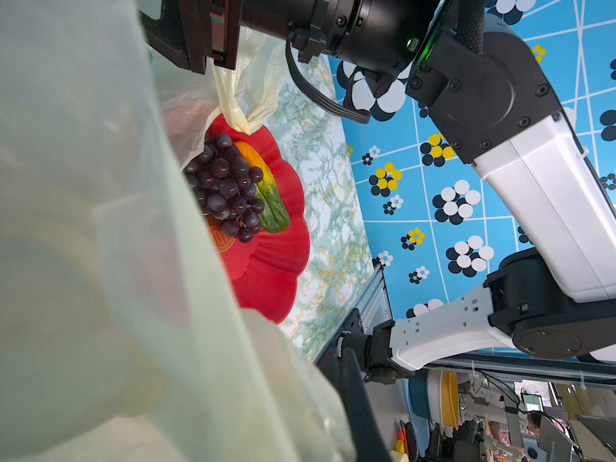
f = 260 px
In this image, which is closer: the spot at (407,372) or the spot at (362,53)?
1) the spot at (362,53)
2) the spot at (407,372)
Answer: 1
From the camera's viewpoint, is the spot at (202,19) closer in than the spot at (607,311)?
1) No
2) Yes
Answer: 2
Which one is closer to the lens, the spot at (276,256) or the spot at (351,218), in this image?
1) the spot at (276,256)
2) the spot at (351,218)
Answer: 1
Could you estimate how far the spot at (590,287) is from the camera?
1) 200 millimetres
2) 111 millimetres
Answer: 1
